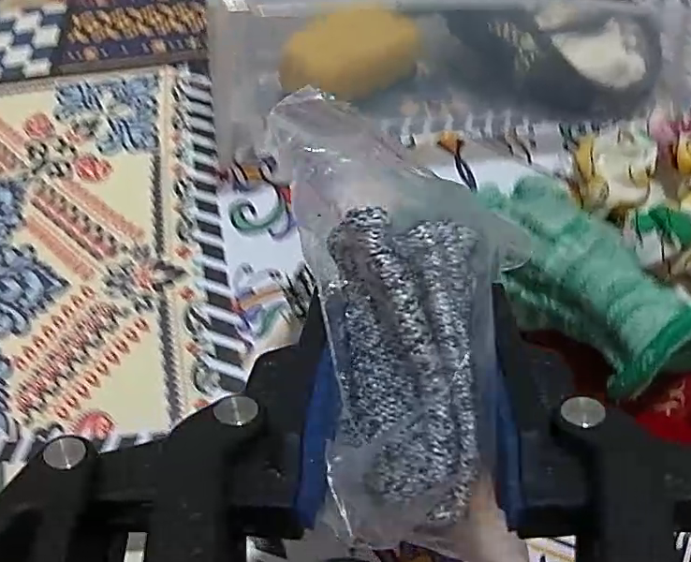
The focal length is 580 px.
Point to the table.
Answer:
[37,227]

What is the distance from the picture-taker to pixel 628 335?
5.31 inches

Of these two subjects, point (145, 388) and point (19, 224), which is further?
point (19, 224)

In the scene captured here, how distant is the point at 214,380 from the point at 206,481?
0.109 m

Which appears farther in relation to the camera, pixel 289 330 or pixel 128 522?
pixel 289 330

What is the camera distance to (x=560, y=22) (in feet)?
0.641

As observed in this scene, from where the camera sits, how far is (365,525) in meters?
0.108

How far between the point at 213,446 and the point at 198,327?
11.4 centimetres

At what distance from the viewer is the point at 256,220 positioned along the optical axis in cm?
21.4

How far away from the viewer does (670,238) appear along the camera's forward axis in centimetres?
18.0

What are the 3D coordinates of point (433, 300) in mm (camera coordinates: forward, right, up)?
(110, 17, -4)

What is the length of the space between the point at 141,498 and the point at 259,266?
133mm

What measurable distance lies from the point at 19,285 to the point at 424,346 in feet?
0.512

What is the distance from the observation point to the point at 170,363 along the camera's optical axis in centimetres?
18.0

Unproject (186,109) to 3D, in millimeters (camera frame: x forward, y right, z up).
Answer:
(242, -72, 74)

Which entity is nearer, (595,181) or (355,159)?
(355,159)

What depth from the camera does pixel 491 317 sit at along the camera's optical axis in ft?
0.371

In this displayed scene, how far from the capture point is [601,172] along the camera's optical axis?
0.663 feet
